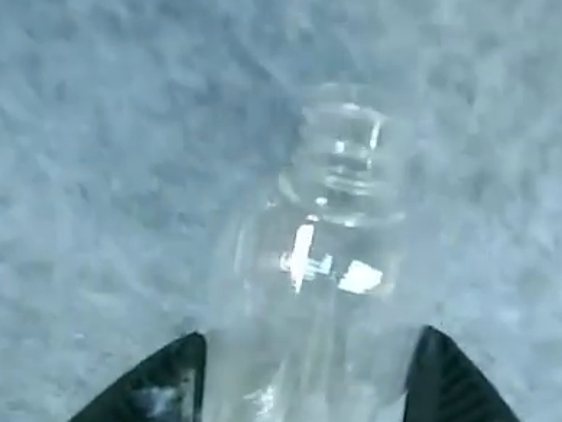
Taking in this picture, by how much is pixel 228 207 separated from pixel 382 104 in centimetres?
3.8

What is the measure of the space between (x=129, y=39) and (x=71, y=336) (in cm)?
7.4

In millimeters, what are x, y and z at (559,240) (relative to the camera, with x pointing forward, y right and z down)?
(130, 56, 6)

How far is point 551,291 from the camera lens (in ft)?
0.444

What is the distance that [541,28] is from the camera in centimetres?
11.2

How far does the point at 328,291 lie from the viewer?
0.135 meters

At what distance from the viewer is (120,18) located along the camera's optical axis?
0.120m

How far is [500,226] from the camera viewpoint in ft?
0.426

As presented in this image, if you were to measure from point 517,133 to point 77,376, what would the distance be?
0.117 meters

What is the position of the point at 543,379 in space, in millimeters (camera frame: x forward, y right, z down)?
(146, 60, 38)

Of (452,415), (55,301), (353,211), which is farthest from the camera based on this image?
(55,301)

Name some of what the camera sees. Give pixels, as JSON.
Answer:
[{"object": "clear uncapped bottle", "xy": [325, 234]}]

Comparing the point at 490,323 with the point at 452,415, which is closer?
the point at 452,415

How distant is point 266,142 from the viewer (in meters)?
0.128

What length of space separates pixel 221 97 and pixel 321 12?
24 mm

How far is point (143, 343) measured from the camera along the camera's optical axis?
154mm

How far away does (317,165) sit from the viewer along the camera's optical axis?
129 mm

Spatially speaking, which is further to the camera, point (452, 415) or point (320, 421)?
point (320, 421)
